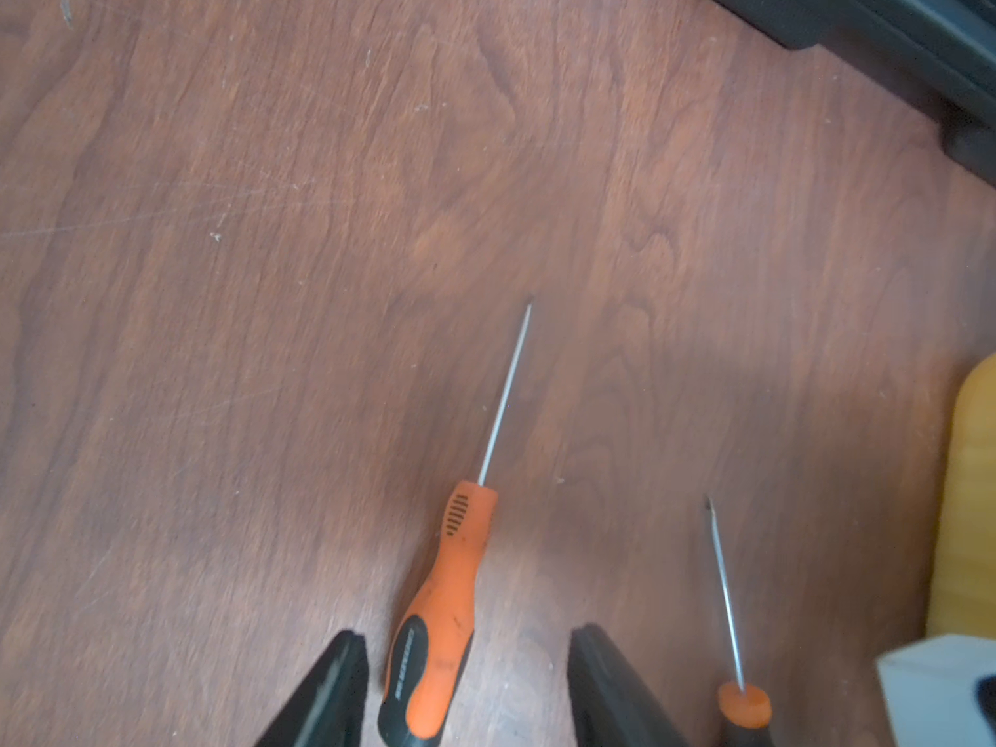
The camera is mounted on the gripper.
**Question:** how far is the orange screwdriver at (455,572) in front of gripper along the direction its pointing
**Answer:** 4.5 centimeters

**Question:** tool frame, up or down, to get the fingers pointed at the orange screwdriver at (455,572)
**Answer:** down

